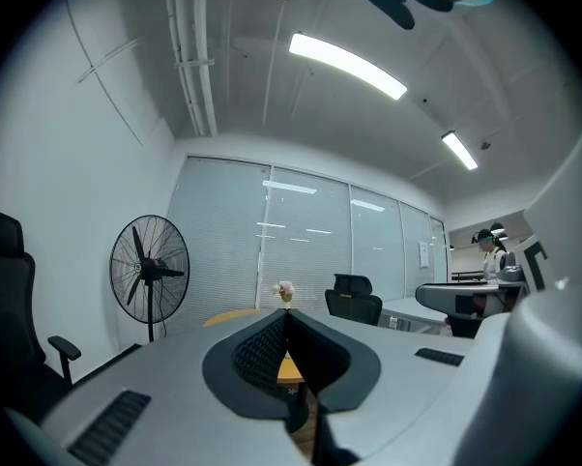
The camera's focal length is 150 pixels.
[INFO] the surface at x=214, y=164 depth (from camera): 1.60 meters
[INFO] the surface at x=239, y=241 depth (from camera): 1.49 meters
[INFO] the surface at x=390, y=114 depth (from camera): 1.81 meters
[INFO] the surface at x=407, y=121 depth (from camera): 1.83 meters
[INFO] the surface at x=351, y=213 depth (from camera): 1.94 meters
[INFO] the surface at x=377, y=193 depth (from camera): 2.19 meters
